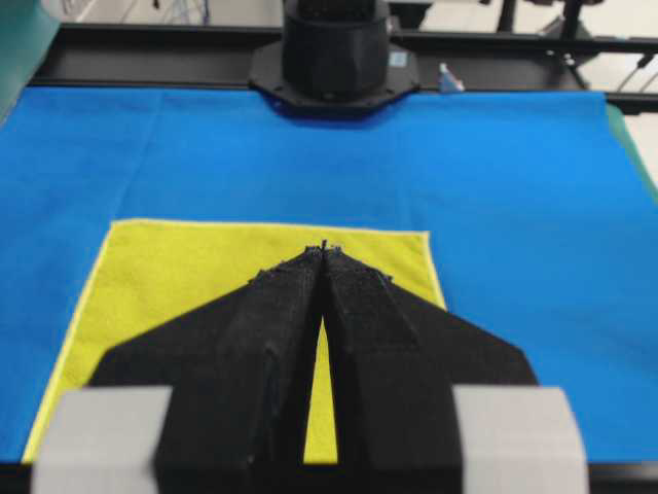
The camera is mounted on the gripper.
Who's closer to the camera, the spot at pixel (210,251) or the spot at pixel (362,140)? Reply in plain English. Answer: The spot at pixel (210,251).
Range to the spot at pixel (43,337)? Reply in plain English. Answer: About 45.0 centimeters from the camera.
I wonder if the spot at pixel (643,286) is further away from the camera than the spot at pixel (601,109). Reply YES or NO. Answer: NO
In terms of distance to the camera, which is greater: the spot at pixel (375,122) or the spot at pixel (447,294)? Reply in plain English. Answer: I think the spot at pixel (375,122).
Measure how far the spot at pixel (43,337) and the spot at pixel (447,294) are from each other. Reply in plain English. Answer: Roughly 29.0 centimeters in a straight line.
